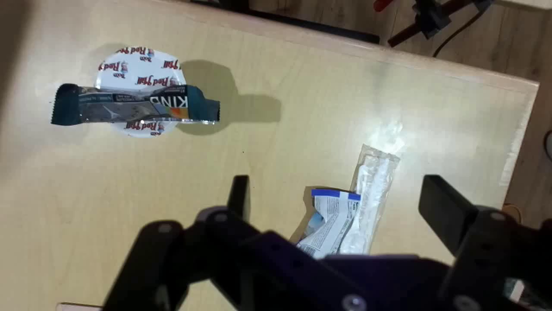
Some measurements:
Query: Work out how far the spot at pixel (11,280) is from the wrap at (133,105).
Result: 34.4cm
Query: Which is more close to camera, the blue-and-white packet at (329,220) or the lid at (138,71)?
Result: the lid
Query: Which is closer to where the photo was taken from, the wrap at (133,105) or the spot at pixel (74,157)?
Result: the wrap at (133,105)
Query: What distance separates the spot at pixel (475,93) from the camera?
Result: 44.9cm
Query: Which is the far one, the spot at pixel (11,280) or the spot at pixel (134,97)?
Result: the spot at pixel (11,280)
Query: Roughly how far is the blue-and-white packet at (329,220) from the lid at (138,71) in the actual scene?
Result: 30.4cm
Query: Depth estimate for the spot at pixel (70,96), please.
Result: 31.8cm
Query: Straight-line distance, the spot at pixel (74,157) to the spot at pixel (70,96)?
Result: 14.0cm
